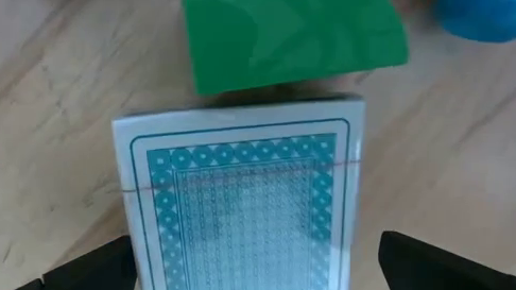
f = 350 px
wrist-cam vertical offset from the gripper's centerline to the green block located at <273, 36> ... 0.060 metres up
